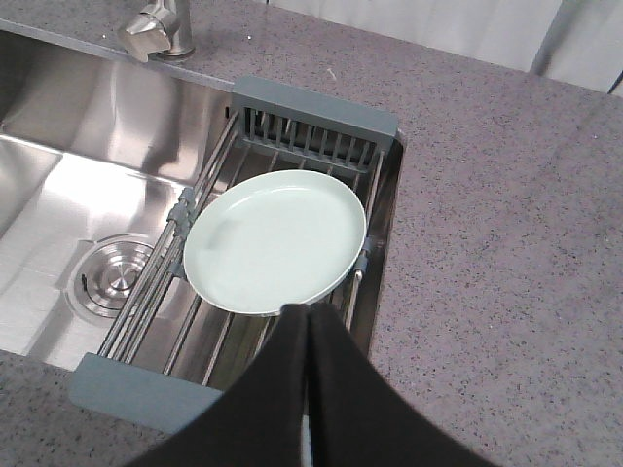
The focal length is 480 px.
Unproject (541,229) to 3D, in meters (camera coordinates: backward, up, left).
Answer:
(-0.480, -0.011, -0.228)

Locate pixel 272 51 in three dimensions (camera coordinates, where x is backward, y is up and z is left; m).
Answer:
(-0.601, 0.208, 0.048)

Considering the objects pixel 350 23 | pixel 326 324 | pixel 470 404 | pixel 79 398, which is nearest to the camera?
pixel 326 324

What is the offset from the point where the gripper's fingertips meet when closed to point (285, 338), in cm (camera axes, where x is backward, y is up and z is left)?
(2.4, 0.6, 0.5)

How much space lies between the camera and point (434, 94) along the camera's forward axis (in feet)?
1.931

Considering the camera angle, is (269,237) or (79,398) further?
(269,237)

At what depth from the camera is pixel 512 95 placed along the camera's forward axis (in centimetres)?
60.5

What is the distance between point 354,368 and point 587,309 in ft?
1.368

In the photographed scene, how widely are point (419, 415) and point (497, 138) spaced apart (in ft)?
1.755

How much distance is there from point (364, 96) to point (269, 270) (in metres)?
0.246

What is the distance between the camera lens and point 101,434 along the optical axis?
324 millimetres

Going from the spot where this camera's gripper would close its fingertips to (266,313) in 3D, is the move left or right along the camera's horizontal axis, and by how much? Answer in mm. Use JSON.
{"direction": "left", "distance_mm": 38}

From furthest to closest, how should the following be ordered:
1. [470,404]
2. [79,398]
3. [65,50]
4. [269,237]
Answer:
[65,50], [269,237], [470,404], [79,398]

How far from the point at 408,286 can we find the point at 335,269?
0.066m

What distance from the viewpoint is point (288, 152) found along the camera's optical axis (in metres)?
0.591

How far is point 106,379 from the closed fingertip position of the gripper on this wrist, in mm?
276

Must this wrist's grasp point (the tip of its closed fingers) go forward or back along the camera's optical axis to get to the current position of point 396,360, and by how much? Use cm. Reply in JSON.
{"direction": "forward", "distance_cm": 26.0}

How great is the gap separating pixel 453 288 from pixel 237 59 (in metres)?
0.366

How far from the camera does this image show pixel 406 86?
1.942 ft

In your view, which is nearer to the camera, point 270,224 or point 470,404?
point 470,404

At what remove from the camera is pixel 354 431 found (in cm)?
6.6

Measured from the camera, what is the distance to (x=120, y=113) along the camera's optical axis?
627mm

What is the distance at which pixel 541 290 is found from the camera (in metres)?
0.435

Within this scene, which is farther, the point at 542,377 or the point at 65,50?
the point at 65,50

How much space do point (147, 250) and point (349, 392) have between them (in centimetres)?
60.3

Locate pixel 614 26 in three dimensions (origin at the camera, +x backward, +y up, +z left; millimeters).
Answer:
(-569, 225, -356)

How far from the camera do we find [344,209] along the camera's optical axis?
0.484 meters
